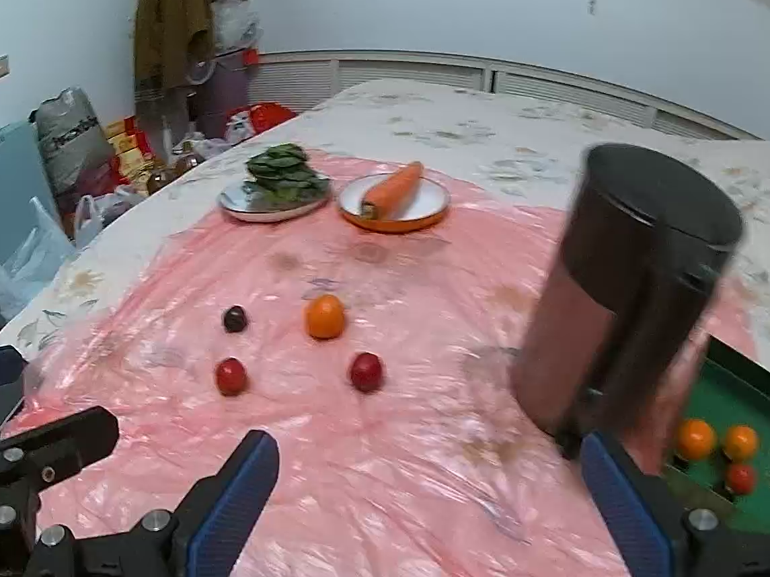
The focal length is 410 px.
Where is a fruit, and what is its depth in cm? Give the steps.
Pixel: (323, 312)
Endpoints: (322, 295), (327, 339)
Size in the image = √((327 − 322)² + (339 − 295)²) = 44 px
True size ≈ 4.5 cm
Depth = focal length × true size / size in the image = 410 × 4.5 / 44 = 41.9 cm
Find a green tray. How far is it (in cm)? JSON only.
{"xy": [738, 385], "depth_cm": 39.4}
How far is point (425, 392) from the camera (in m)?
0.363
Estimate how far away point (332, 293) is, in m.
0.458
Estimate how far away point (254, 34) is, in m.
1.716
